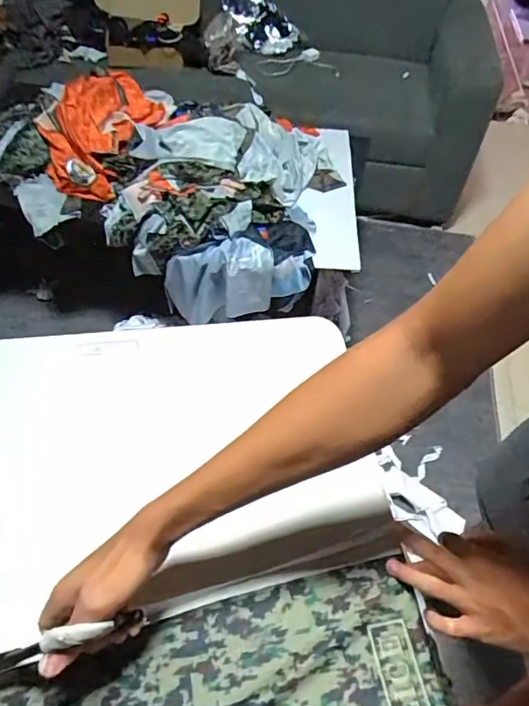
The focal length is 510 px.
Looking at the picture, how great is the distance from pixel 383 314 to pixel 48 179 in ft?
3.617

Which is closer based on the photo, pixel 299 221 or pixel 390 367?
pixel 390 367

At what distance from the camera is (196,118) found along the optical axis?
1.252 m

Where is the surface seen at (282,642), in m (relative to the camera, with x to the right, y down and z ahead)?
(0.016, 0.254, 0.445)

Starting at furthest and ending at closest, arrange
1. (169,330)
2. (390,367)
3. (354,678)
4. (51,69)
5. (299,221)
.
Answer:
(51,69) > (299,221) > (169,330) > (354,678) > (390,367)

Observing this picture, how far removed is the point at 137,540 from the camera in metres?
0.378

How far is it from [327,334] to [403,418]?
0.334 m

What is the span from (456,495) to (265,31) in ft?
5.619

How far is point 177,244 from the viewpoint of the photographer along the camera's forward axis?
119.1cm

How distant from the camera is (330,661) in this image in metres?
0.433

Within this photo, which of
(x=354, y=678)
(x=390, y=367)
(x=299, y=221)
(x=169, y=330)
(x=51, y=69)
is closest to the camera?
(x=390, y=367)

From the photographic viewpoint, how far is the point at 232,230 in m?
1.168

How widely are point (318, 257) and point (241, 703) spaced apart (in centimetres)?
93.9

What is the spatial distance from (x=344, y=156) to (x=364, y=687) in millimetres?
1366

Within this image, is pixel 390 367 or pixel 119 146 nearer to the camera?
pixel 390 367

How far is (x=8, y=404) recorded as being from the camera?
655 mm

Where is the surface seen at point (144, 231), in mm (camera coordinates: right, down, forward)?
(-285, -286, 1194)

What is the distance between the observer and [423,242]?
6.414ft

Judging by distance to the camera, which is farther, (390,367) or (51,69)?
(51,69)

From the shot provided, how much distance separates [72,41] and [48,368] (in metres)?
1.589

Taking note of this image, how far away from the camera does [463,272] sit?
30.7 cm

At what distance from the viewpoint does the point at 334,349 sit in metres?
0.687

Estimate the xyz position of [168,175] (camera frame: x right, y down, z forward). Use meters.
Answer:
(-0.224, -0.414, 1.177)
